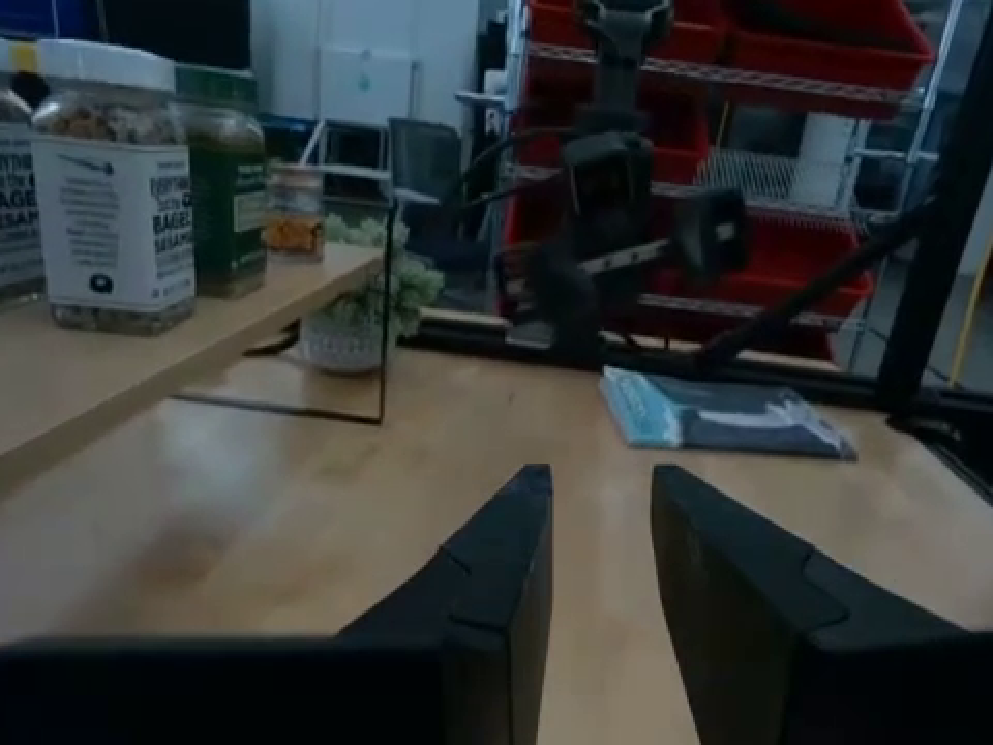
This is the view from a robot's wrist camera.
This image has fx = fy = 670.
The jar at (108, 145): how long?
Taking its longest dimension, the jar at (108, 145) measures about 4.1 inches.
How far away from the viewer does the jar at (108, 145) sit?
The distance between the lens and the jar at (108, 145) is 9.5 inches.
